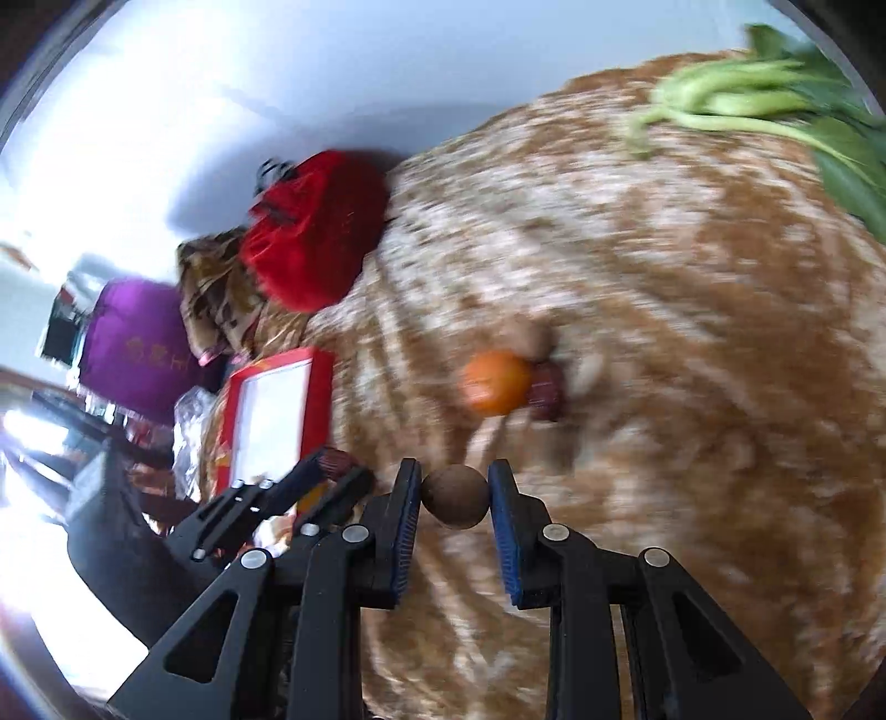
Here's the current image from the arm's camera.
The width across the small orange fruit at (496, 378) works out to 4 centimeters.
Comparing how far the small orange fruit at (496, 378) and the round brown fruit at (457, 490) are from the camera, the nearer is the round brown fruit.
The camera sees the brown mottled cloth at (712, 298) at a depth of 11 centimeters.
